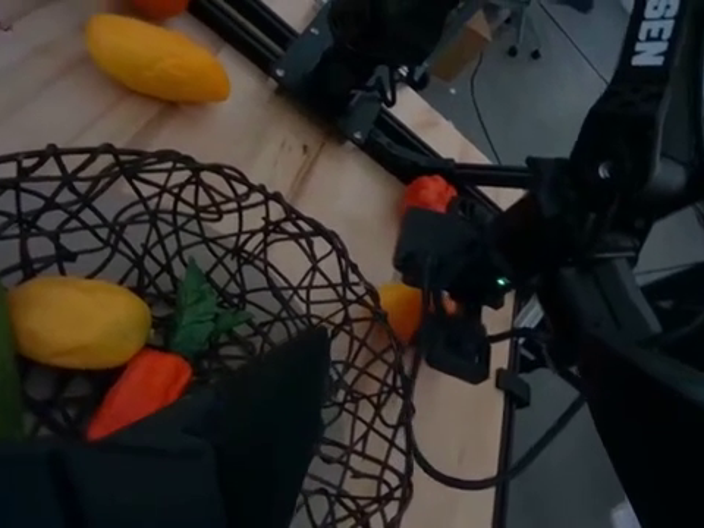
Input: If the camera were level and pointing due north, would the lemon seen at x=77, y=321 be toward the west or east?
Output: west
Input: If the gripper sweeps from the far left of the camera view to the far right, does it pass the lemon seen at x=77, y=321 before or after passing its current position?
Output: before
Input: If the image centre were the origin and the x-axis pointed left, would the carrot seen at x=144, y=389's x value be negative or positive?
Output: positive
